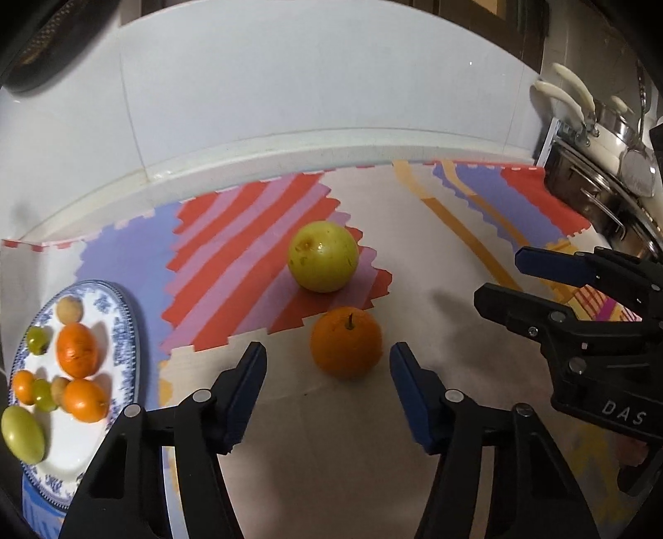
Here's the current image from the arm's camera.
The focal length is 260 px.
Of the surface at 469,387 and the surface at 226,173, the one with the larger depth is the surface at 226,173.
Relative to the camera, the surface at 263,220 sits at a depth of 244 mm.
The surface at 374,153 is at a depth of 297 mm.
